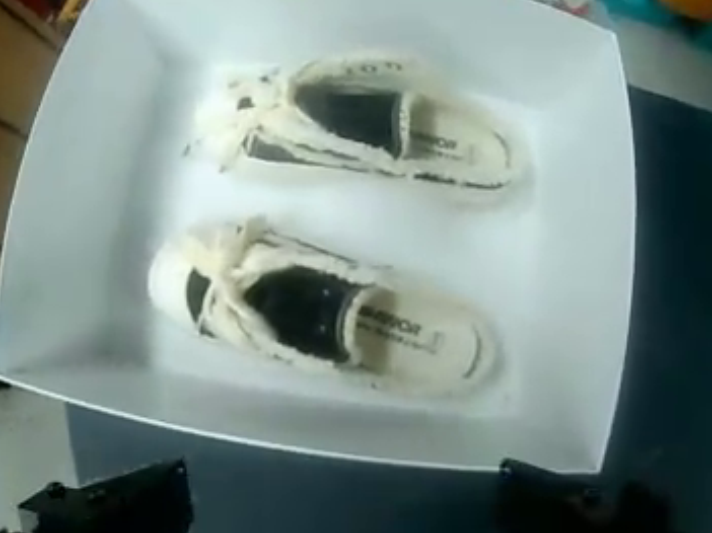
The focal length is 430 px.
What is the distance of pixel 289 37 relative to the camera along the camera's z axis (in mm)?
306

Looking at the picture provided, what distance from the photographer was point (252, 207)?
13.69 inches

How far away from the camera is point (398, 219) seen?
350 mm

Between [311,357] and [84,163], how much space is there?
22.3 centimetres

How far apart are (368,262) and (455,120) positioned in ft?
0.45

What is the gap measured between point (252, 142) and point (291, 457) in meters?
0.25

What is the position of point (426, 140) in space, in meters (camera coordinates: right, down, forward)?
(0.057, -0.101, 0.331)

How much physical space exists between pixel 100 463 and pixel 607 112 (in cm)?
51.1

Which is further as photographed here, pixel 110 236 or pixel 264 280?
pixel 110 236

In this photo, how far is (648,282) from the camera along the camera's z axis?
356 mm

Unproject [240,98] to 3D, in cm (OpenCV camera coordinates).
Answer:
(-8.5, -12.9, 29.9)

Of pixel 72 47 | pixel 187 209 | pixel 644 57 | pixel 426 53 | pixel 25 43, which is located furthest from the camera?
pixel 644 57

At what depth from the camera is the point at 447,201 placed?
351 mm

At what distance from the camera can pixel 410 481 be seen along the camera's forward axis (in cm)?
32.8

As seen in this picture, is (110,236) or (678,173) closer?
(110,236)

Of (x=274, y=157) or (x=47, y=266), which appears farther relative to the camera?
(x=274, y=157)

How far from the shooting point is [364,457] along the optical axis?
7.71 inches

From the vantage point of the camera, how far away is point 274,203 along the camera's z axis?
34.9 centimetres

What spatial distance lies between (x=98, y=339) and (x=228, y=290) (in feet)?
0.50

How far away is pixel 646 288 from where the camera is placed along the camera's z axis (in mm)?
355

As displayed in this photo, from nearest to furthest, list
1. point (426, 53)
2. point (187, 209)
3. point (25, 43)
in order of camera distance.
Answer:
point (426, 53) → point (187, 209) → point (25, 43)

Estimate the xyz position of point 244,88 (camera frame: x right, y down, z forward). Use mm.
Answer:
(-82, -137, 297)

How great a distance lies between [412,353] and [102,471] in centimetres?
30.7
